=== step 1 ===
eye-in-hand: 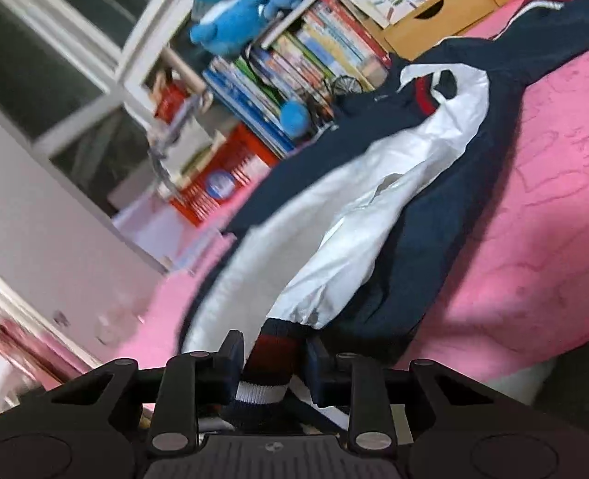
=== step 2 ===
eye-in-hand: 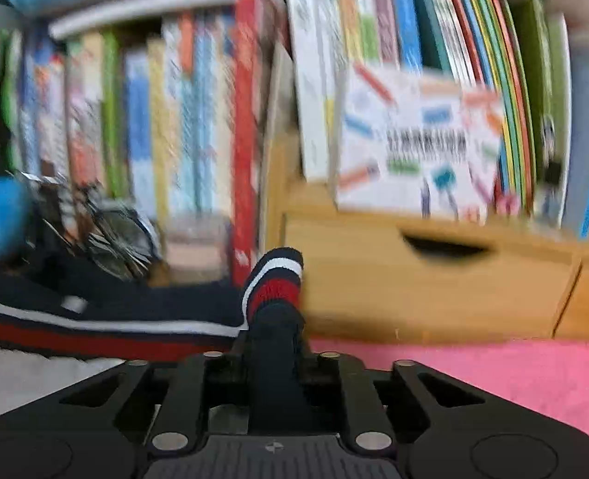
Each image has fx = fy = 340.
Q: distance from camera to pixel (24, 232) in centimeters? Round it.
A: 24 cm
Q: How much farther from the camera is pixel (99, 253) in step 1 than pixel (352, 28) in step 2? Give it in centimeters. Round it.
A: 56 cm
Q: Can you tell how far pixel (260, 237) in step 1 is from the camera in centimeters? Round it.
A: 46 cm
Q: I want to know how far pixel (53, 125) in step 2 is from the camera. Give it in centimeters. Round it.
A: 24 cm
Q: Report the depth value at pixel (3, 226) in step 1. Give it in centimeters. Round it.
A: 62 cm
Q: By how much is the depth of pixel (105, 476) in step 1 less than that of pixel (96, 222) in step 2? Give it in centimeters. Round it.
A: 22 cm
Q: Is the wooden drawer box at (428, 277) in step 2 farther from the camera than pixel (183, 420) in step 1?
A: yes
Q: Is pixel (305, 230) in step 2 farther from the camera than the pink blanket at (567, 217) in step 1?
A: yes
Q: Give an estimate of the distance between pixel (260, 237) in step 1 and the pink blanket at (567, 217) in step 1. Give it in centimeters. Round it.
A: 37 cm
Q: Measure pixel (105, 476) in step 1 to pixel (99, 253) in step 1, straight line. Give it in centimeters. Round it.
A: 88 cm
